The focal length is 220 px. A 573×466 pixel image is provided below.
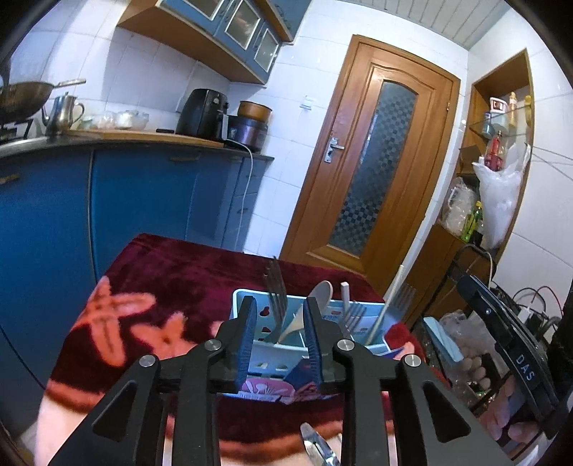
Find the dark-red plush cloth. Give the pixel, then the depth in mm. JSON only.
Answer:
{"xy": [186, 280], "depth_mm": 346}

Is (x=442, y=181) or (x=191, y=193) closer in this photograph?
(x=191, y=193)

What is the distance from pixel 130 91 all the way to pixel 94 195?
72.1cm

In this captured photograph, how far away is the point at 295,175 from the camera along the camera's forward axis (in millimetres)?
1476

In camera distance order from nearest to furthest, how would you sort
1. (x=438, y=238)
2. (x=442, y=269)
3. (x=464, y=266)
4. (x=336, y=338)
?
(x=336, y=338) < (x=464, y=266) < (x=442, y=269) < (x=438, y=238)

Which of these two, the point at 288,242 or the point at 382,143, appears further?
the point at 288,242

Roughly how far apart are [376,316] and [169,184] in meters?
0.74

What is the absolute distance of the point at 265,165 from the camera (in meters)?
1.49

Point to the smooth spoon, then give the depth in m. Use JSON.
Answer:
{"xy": [324, 291], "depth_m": 0.197}

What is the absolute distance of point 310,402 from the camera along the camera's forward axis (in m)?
0.21

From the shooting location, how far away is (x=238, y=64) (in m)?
0.96

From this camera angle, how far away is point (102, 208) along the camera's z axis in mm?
446

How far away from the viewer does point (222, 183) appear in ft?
3.40

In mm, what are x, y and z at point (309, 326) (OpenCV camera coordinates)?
(13, 38, 99)

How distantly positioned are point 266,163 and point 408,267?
1253mm

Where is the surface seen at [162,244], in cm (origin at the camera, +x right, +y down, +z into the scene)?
(-24.7, -0.2, 41.3)

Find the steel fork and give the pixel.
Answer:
[277,287]

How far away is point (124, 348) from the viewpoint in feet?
0.63

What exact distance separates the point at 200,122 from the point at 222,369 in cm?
114.6

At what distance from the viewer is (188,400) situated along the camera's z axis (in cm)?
4.9
